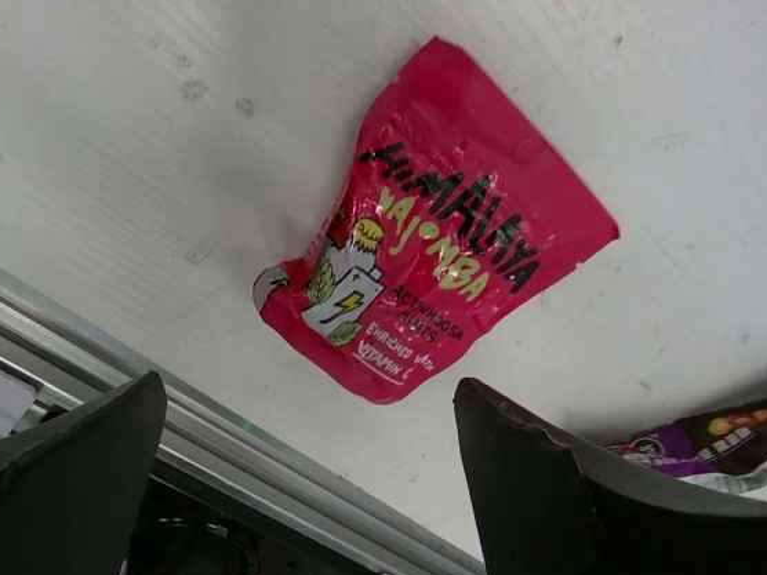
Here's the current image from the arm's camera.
Where is the pink-red snack packet at <461, 215> left-right relative to the gripper fingers, and how far? Right 4.6cm.
How far in front of the end effector tip, along its axis, is the pink-red snack packet at <461, 215>? 5.0cm.
